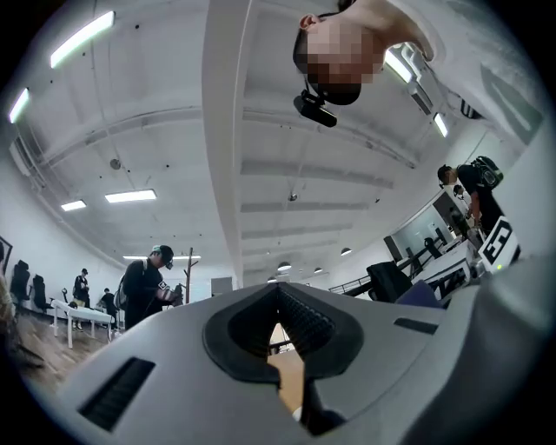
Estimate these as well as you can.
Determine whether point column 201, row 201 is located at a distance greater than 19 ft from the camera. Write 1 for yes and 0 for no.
0
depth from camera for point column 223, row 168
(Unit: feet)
3.5 ft
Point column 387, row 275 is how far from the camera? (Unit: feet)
3.4 ft
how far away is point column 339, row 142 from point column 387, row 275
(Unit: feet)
9.2 ft
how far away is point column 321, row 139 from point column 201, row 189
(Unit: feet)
10.0 ft
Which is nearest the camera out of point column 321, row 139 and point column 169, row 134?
Point column 169, row 134
